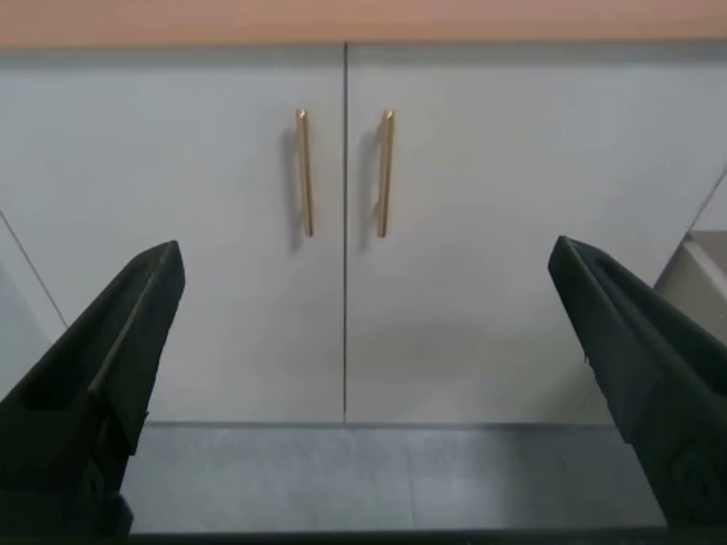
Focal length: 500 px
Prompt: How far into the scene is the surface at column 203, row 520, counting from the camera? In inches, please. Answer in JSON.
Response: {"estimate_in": 32.5}

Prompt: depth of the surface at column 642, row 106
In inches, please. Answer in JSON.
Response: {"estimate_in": 18.7}

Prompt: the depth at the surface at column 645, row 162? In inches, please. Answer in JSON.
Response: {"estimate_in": 20.5}

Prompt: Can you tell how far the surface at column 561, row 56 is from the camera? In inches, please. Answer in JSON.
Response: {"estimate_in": 17.2}

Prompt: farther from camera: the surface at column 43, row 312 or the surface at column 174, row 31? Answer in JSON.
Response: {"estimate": "surface at column 43, row 312"}

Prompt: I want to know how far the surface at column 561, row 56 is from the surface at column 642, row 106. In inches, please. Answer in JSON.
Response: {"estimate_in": 4.1}

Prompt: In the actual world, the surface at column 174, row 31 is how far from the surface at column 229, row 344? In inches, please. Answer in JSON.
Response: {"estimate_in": 16.4}

